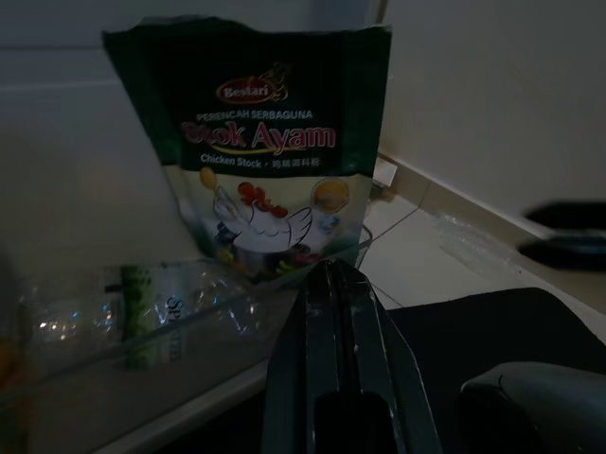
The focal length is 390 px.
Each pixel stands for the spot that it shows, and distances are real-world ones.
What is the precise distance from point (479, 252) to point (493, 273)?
2.93 inches

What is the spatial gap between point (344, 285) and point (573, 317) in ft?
3.404

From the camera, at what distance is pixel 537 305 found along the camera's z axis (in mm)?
904

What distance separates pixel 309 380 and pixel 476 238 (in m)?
1.080

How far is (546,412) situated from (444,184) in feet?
2.602

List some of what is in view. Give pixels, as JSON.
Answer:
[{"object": "stock packet", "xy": [259, 160]}]

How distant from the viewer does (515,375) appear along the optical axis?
391 millimetres

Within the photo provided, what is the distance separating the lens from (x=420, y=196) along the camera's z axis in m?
1.127

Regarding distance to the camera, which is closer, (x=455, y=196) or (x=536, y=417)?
(x=536, y=417)

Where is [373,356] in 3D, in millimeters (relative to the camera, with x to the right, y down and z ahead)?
(13, 25, 72)

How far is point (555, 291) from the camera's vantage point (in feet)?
3.149

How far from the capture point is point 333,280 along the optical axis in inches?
3.69

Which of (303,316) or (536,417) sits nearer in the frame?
(303,316)

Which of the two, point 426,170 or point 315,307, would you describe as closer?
point 315,307

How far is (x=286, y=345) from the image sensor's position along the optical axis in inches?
3.11

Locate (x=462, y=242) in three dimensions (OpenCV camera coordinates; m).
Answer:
(0.426, 0.055, 1.039)

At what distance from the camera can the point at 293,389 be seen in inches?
2.76

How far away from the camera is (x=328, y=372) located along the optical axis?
2.75 inches
